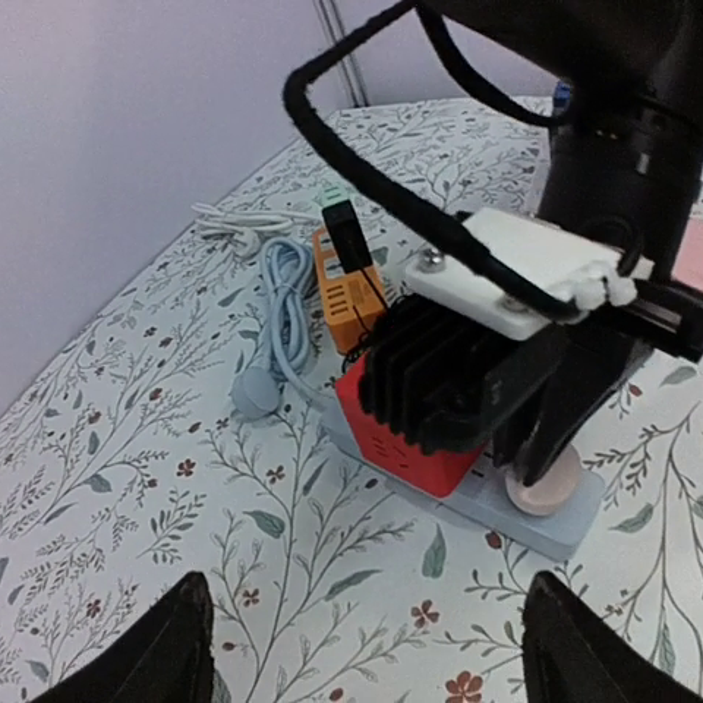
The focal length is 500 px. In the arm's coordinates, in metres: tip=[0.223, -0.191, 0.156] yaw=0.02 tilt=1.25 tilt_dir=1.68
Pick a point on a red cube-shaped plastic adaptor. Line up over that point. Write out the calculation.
Red cube-shaped plastic adaptor: pixel (437, 475)
Going straight down, the gripper lands at: (455, 687)
Error right in the picture ≈ 0.004 m
Error up in the picture ≈ 0.098 m
Picture right, in the arm's axes = (cos(yaw), sin(yaw)) = (cos(0.02), sin(0.02)) = (1.000, 0.020)
Picture up, in the arm's axes = (-sin(yaw), cos(yaw)) = (-0.020, 1.000)
Move = error right × picture right + error up × picture up = 0.004 × (1.000, 0.020) + 0.098 × (-0.020, 1.000) = (0.002, 0.098) m
Target = tip + move = (0.223, -0.191) + (0.002, 0.098) = (0.225, -0.093) m
Length of the move = √(0.002² + 0.098²) = 0.098 m
Already lined up (within 0.02 m)? 0.098 ≥ 0.02, so no
